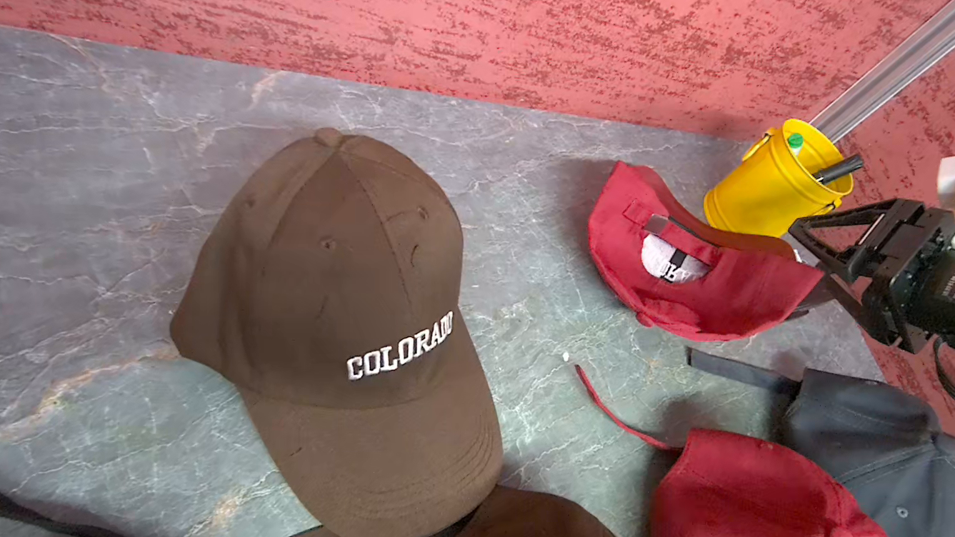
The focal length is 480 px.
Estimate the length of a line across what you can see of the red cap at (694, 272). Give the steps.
Real size ≈ 17.8 cm
Edges: (590, 215), (782, 320)
Size in the image = √((782 - 590)² + (320 - 215)²) = 219 px
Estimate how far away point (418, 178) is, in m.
0.30
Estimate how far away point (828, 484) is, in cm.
32.3
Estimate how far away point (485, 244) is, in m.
0.44
